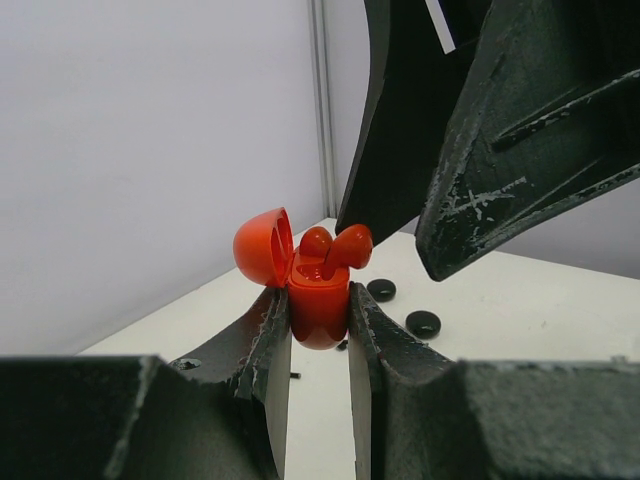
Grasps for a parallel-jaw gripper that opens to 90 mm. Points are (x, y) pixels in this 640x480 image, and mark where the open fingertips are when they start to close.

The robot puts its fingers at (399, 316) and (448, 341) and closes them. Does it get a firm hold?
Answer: Yes

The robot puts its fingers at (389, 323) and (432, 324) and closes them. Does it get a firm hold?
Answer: No

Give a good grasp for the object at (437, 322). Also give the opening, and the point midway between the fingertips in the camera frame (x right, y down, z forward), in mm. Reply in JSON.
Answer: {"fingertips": [[398, 315], [452, 340]], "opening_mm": 89, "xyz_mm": [147, 119, 556]}

